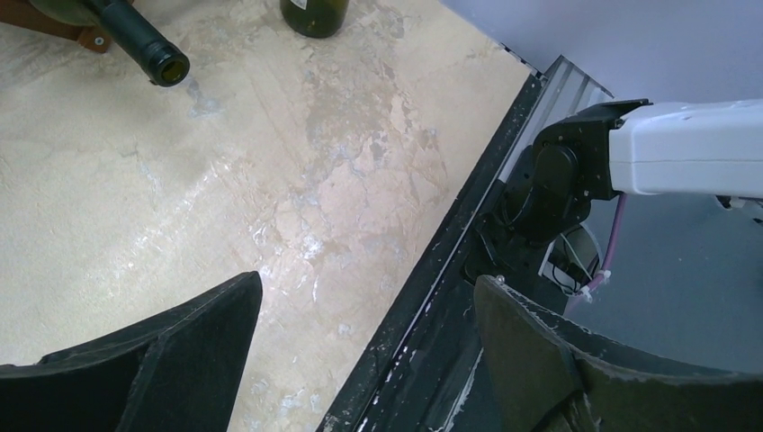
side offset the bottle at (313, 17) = 7.1 cm left.
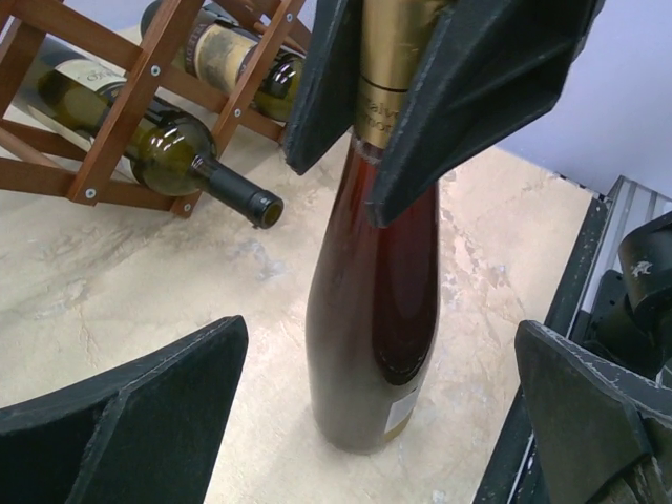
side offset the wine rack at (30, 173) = 24.4 cm left.
